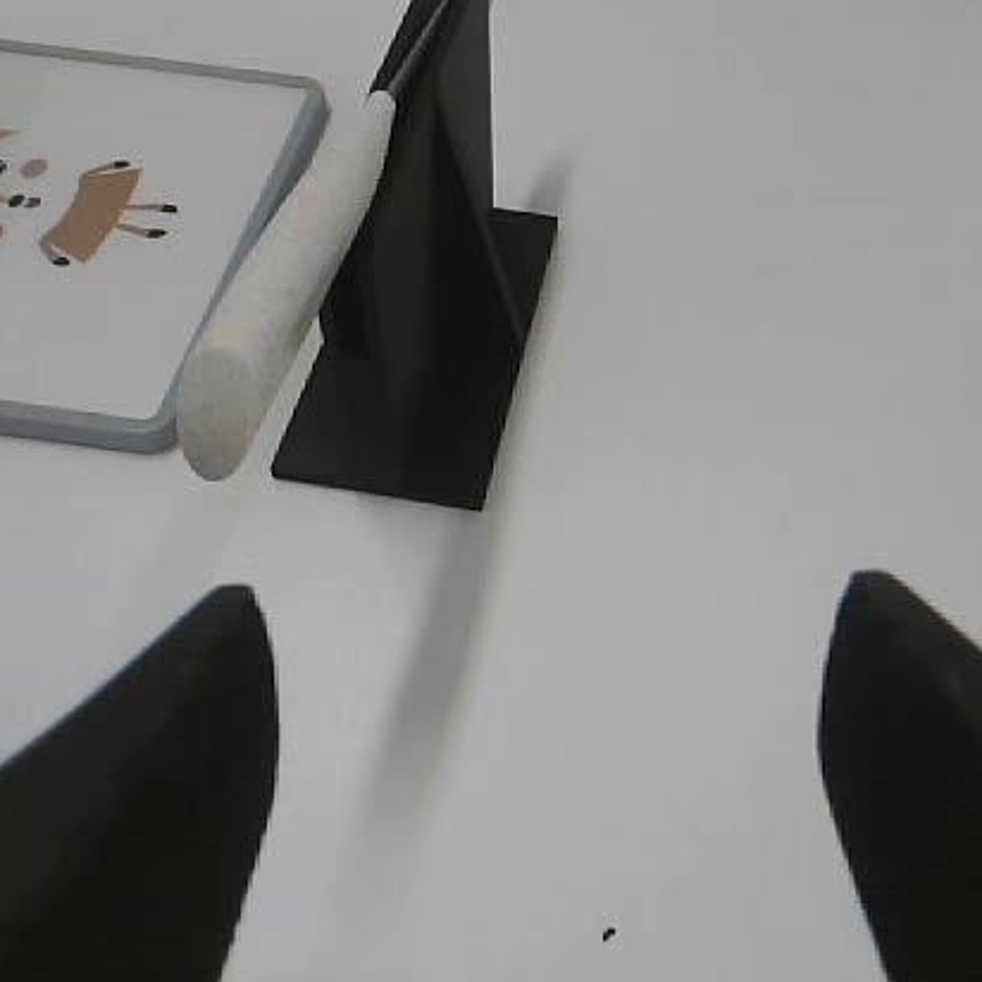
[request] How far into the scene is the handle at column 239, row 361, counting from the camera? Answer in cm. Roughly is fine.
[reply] 26
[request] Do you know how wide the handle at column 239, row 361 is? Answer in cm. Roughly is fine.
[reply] 2
